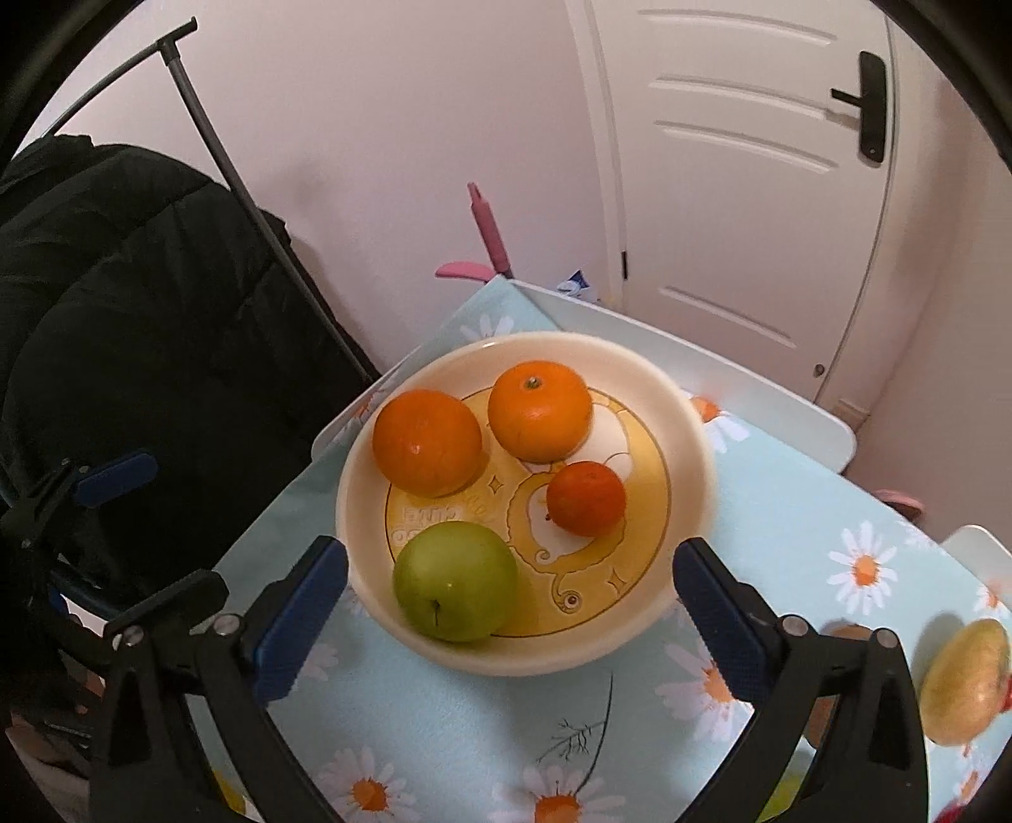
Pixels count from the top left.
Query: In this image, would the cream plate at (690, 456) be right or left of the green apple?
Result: Right
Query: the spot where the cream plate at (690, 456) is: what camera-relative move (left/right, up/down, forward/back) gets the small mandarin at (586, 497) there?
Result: Right by 5.7 centimeters, up by 1.7 centimeters, forward by 0.8 centimeters
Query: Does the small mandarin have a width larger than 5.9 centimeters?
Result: No
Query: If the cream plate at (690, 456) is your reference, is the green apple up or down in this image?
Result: Down
